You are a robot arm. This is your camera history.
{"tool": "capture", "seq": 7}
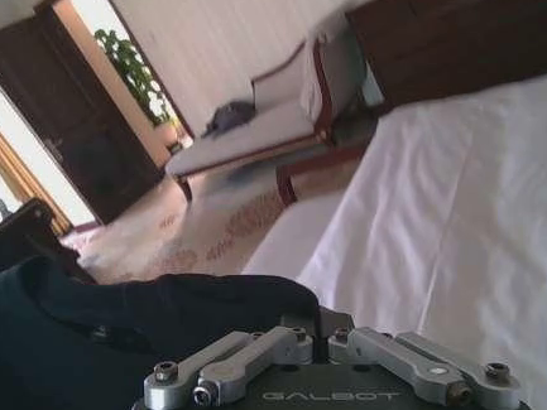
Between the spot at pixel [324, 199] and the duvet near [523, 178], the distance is 0.86 m.
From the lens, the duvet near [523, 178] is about 1.07 m away.
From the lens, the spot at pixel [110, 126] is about 5.20 m away.
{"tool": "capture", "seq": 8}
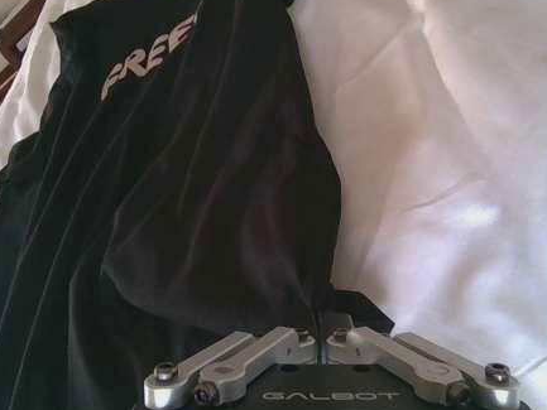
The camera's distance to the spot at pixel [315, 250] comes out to 0.27 m.
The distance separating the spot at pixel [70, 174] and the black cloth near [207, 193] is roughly 0.19 m.
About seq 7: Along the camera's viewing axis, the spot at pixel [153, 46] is 4.49 m out.
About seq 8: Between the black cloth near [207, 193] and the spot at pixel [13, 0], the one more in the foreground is the black cloth near [207, 193].
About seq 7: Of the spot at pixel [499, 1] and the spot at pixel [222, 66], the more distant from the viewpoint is the spot at pixel [222, 66].
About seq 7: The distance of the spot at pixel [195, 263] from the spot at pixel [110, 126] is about 2.64 m.
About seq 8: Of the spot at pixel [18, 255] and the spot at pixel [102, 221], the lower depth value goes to the spot at pixel [102, 221].
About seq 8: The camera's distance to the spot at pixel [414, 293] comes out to 0.24 m.
